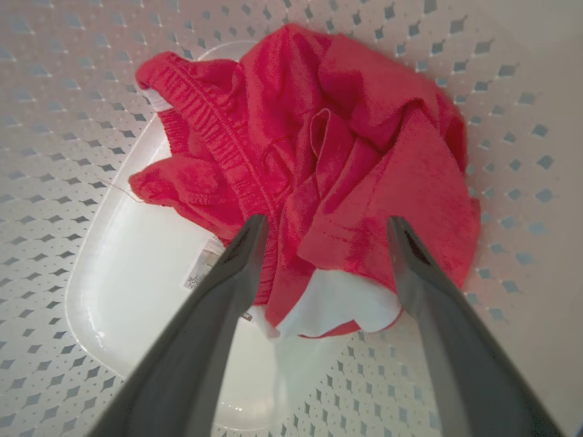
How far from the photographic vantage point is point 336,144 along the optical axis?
0.472 feet

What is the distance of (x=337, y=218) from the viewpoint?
12.6 centimetres

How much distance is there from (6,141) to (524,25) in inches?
7.89

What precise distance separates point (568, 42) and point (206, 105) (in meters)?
0.147

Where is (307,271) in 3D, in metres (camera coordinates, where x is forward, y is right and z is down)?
(0.146, 0.008, 0.026)

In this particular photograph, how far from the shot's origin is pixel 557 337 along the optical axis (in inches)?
3.61

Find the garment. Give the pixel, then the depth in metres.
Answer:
[342, 139], 0.145 metres

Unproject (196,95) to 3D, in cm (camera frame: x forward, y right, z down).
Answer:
(15.2, -4.8, -6.2)

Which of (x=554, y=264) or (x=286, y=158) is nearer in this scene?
(x=554, y=264)

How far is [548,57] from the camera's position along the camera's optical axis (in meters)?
0.087

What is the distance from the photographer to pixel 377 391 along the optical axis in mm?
161

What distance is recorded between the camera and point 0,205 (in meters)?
0.140

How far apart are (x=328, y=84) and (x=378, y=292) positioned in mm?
104

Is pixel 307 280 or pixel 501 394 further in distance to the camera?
pixel 307 280

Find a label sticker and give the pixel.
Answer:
[199,274]

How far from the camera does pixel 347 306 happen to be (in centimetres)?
13.8

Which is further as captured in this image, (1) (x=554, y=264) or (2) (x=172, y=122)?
(2) (x=172, y=122)

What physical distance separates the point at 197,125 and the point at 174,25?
0.179ft

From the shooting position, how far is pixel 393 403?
0.150 metres
